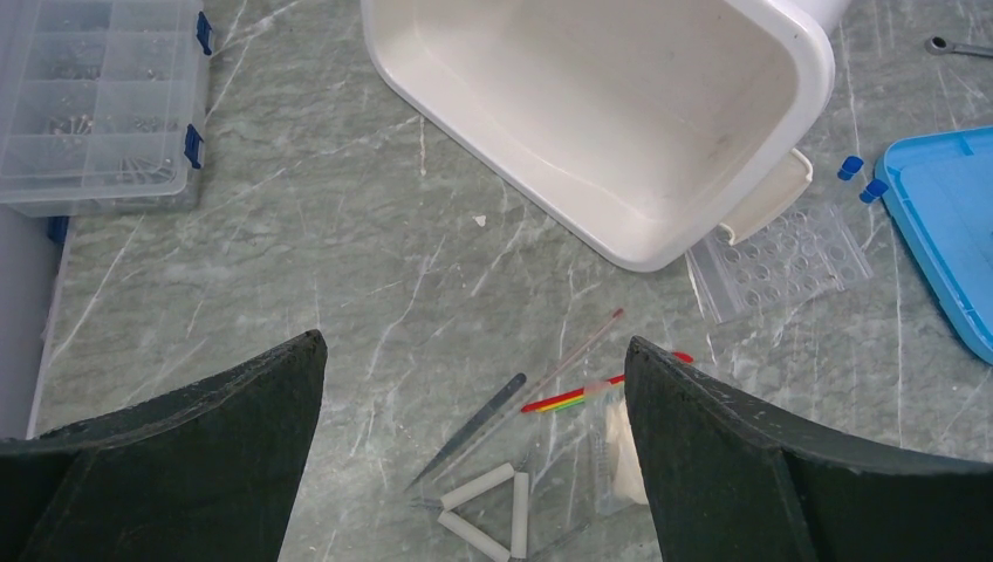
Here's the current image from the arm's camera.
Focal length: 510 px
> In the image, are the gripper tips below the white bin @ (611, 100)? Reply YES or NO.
YES
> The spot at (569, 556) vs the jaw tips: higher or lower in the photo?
lower
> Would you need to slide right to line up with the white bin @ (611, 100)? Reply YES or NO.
YES
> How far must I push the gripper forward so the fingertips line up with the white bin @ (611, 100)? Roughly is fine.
33 centimetres
